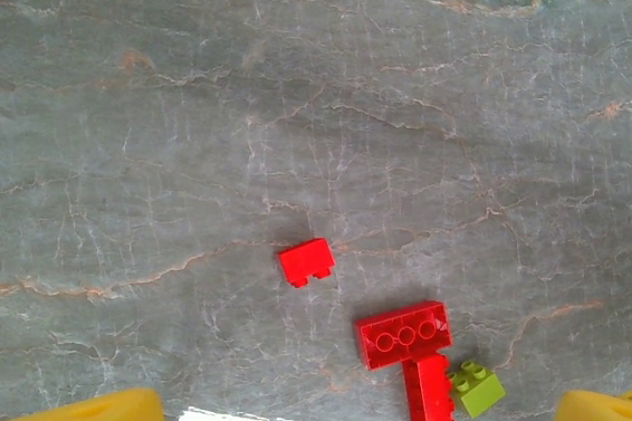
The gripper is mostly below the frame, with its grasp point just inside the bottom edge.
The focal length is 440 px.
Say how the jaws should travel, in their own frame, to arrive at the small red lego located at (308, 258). Left 3.1 centimeters / down 5.5 centimeters / forward 17.7 centimeters.
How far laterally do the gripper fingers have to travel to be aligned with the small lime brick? Right 8.5 centimeters.
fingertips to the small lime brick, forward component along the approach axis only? 16.7 centimeters.
